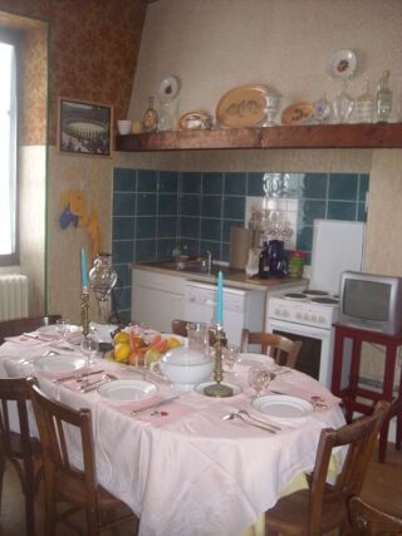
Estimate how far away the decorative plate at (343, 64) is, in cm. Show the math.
Endpoints: (343, 49), (343, 80)
Real span ≈ 18.1 cm
Span in the image = 80 - 49 = 31 px
Focal length ≈ 540 px
Depth = focal length * real span / span in the image = 540 * 18.1 / 31 = 315.3 cm
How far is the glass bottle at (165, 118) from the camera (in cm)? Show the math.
Endpoints: (164, 101), (165, 131)
Real span ≈ 23.1 cm
Span in the image = sqrt((165 - 164)^2 + (131 - 101)^2) = 30 px
Depth = focal length * real span / span in the image = 540 * 23.1 / 30 = 415.8 cm
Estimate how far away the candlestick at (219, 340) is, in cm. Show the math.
Endpoints: (217, 323), (228, 397)
Real span ≈ 31.8 cm
Span in the image = sqrt((228 - 217)^2 + (397 - 323)^2) = 75 px
Depth = focal length * real span / span in the image = 540 * 31.8 / 75 = 229.0 cm
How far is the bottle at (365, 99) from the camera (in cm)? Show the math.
Endpoints: (366, 80), (366, 123)
Real span ≈ 25.8 cm
Span in the image = 123 - 80 = 43 px
Depth = focal length * real span / span in the image = 540 * 25.8 / 43 = 324.0 cm
